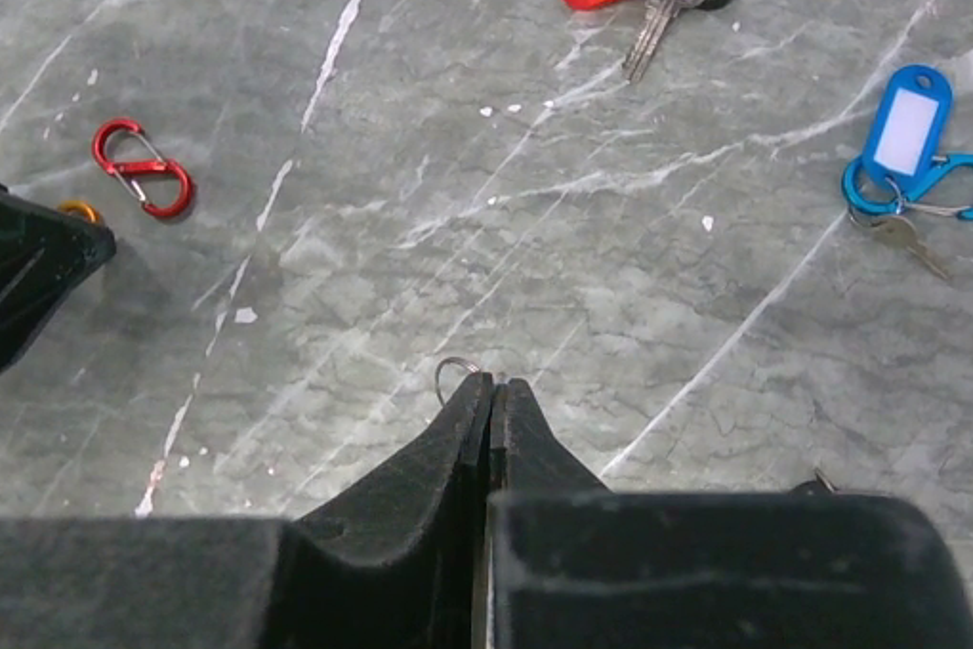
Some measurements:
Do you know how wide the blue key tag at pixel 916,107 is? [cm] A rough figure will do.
Around 2cm
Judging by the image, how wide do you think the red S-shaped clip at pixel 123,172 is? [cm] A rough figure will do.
Around 2cm
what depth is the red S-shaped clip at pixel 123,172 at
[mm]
Around 305mm
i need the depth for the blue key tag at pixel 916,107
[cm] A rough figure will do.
Around 25cm
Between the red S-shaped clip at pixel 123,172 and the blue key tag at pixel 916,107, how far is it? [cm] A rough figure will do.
Around 30cm
